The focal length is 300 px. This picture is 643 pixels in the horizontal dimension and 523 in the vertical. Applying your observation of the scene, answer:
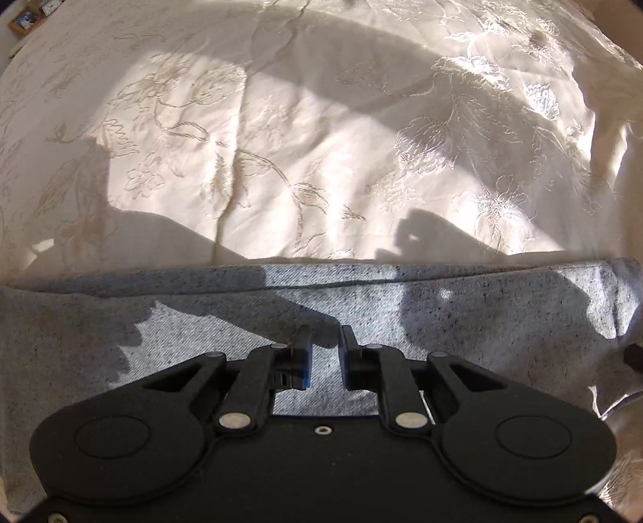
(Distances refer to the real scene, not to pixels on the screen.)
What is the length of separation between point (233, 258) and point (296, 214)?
51mm

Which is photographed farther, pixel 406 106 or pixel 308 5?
pixel 308 5

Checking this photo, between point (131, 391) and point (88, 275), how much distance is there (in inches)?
6.85

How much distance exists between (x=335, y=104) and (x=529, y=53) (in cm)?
34.1

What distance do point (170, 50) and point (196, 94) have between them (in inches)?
4.55

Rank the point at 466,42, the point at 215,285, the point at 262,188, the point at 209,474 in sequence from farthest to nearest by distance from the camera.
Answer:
the point at 466,42
the point at 262,188
the point at 215,285
the point at 209,474

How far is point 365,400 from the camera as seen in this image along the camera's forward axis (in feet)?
0.545

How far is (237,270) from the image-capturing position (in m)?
0.180

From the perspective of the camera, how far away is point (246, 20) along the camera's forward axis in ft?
0.877

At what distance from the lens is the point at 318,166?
21.1 cm

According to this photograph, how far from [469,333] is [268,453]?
0.172 m

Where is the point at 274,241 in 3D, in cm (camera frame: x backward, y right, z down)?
(-19.5, -3.3, -1.4)

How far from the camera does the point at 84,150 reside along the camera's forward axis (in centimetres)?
20.8

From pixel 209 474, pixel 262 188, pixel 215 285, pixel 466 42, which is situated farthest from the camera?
pixel 466 42

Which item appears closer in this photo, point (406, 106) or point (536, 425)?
point (536, 425)

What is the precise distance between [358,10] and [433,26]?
0.322 feet

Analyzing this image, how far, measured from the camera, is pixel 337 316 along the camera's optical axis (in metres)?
0.177

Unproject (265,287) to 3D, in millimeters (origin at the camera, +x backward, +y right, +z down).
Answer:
(-179, -36, 15)

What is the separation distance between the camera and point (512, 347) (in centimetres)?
18.1

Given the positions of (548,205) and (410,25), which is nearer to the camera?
(548,205)

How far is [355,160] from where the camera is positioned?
21.5 cm

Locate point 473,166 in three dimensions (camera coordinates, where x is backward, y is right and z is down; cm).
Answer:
(-21.9, 12.3, -8.0)

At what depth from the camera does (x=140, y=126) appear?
21.5 cm
